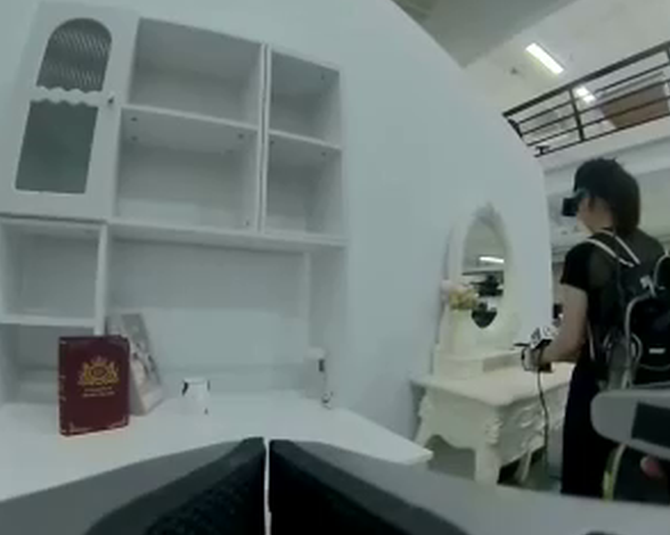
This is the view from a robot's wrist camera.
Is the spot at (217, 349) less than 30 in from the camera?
no

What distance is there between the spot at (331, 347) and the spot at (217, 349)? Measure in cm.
39.3

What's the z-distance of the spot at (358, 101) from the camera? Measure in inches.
60.0

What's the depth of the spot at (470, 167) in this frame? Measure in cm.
193.3

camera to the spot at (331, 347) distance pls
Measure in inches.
45.7

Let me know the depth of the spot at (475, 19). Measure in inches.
209.6

